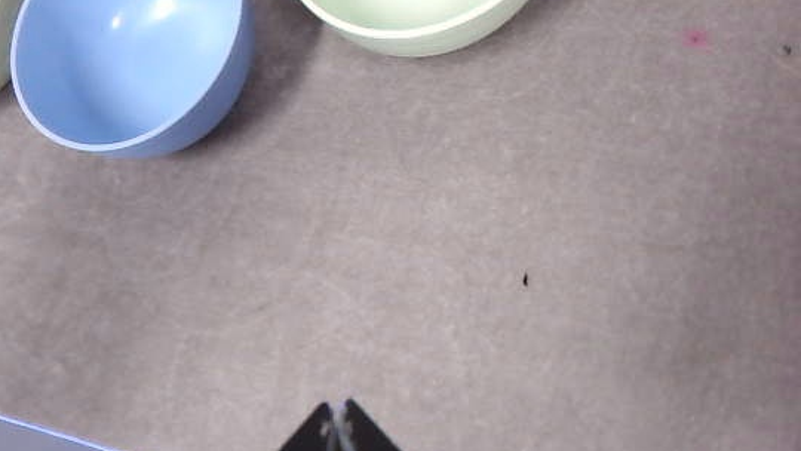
Which way is the bowl at pixel (134, 39) from the fingertips, left or right, and how far?
left by 12.1 centimeters
I'm the arm. In my wrist camera, how far is the bowl at pixel (134, 39) above or below where I'm pointing?
up by 6.7 centimeters
Determine the axial distance between the fingertips and the bowl at pixel (134, 39).
31.3 centimeters
